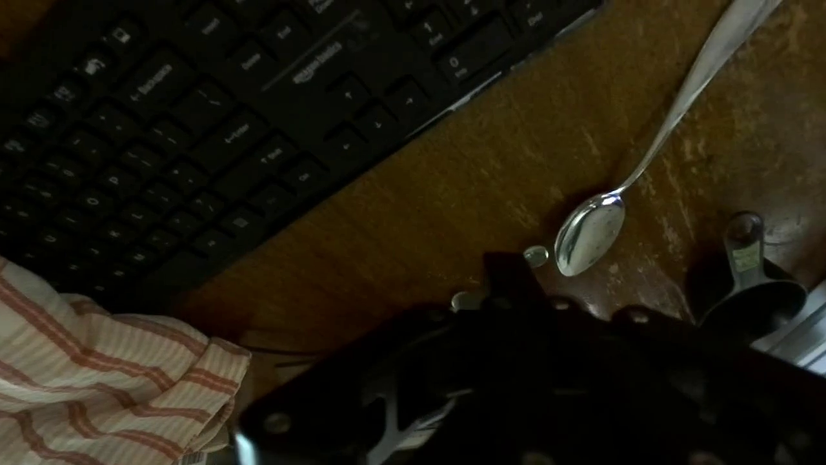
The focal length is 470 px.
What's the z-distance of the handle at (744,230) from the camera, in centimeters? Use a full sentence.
Measured from the camera, the handle at (744,230) is 31cm away.

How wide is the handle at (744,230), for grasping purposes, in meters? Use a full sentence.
To fit around the handle at (744,230), the fingers should spread 0.02m.

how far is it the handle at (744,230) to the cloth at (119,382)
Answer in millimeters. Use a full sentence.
The estimated distance from the cloth at (119,382) to the handle at (744,230) is 409mm.

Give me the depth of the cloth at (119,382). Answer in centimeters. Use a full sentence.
The cloth at (119,382) sits 29cm from the camera.

